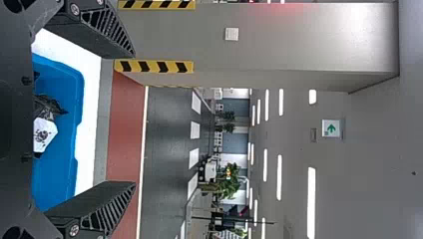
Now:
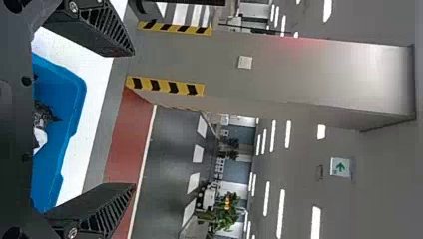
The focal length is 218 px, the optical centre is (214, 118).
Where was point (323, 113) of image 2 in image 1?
[313, 77]
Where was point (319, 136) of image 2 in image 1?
[311, 101]
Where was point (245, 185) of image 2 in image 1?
[244, 155]
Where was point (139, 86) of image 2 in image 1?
[128, 68]
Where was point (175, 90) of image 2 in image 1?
[164, 69]
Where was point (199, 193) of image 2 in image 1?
[200, 167]
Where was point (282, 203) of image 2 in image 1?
[280, 168]
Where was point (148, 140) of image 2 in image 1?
[144, 122]
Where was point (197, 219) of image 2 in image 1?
[201, 191]
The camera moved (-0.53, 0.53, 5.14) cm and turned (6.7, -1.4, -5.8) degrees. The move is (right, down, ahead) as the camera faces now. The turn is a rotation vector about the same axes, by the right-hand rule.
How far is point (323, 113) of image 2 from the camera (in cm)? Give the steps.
Match in image 1: (313, 77)
Lens distortion: small
Corrected for the turn = (313, 77) rotated by (-6.7, 1.4, 5.8) degrees = (321, 113)
Parallax in x = 321 − 323 = -2 px, too small to triangulate
Depth ≈ 214.1 cm
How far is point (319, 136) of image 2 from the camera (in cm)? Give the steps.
Match in image 1: (311, 101)
Lens distortion: small
Corrected for the turn = (311, 101) rotated by (-6.7, 1.4, 5.8) degrees = (317, 137)
Parallax in x = 317 − 319 = -2 px, too small to triangulate
Depth ≈ 390.8 cm
